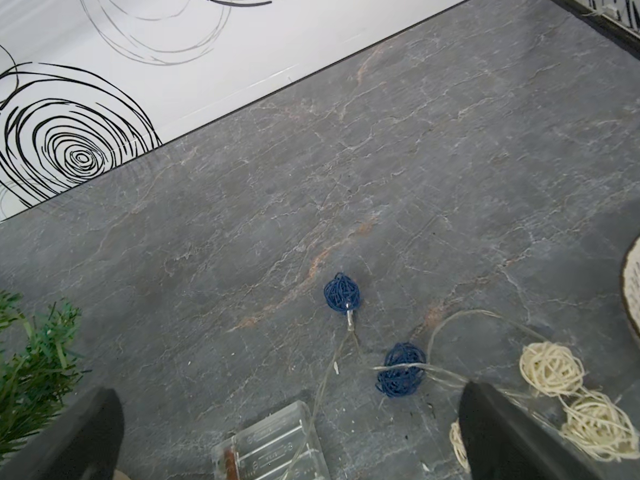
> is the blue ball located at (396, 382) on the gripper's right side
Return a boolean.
True
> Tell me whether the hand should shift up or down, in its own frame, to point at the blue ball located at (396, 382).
Down
